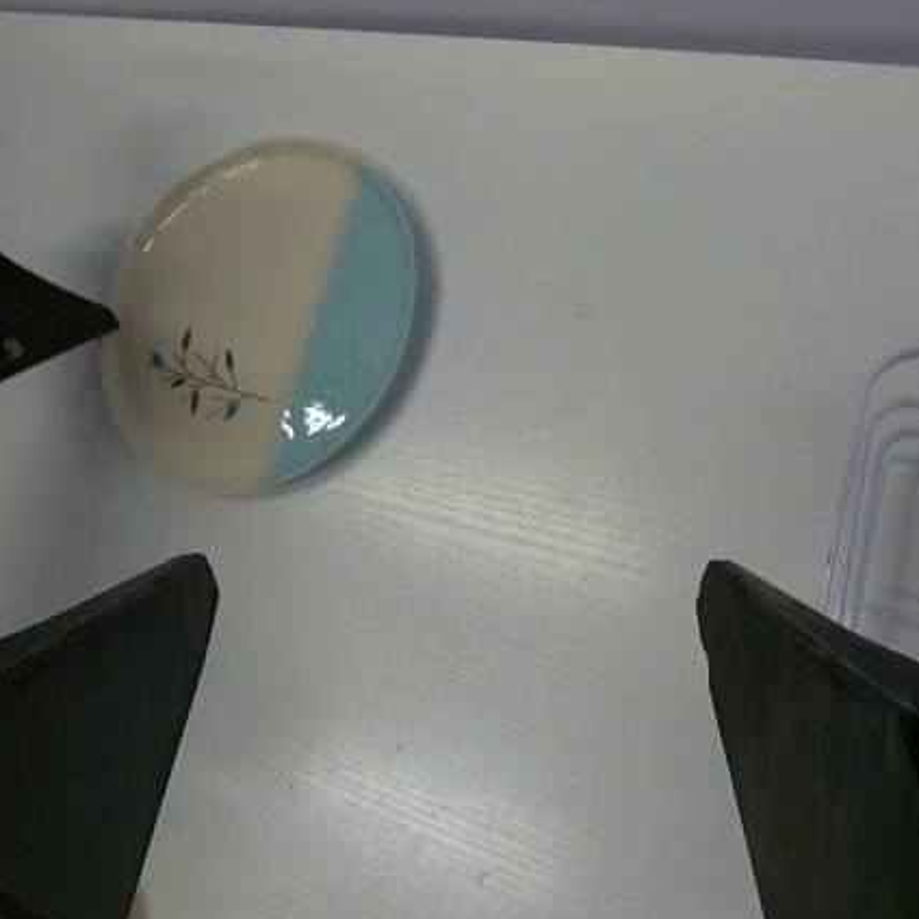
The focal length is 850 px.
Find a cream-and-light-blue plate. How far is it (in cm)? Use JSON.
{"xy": [265, 287], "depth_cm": 48.1}
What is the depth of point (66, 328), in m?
0.468
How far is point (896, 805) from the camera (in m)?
0.077
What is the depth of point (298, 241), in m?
0.478
